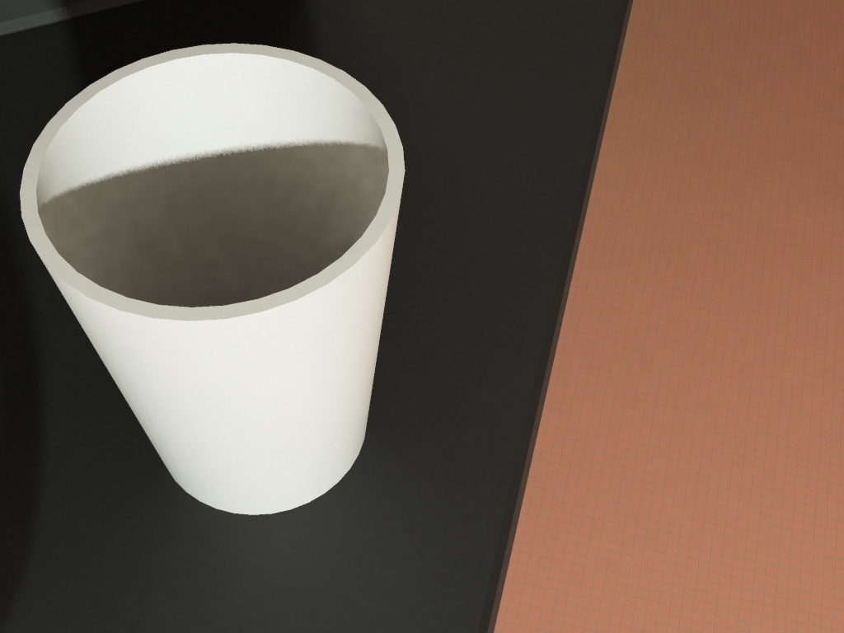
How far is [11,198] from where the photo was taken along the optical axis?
14.04 inches

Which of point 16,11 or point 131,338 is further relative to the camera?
point 16,11

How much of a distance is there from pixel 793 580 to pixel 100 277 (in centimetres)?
84.8

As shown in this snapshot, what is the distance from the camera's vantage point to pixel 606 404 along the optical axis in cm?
110.8

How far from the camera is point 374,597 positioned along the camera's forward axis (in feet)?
0.925

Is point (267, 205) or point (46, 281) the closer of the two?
point (267, 205)

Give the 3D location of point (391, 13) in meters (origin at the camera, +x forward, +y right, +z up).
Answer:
(0.404, -0.010, 0.096)

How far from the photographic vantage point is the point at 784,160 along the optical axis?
128.7 cm

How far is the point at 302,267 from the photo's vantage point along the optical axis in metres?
0.300

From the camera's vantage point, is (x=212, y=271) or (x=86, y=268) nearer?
(x=86, y=268)

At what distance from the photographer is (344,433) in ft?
0.925

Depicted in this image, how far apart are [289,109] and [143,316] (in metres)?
0.068

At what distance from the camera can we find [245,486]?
28.1 cm

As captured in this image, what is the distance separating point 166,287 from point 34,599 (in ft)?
0.248

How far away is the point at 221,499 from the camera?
28.9 centimetres

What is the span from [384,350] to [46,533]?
9.2cm

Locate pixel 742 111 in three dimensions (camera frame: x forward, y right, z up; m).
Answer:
(1.331, 0.334, 0.214)

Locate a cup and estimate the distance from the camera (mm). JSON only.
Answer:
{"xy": [223, 227], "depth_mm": 293}
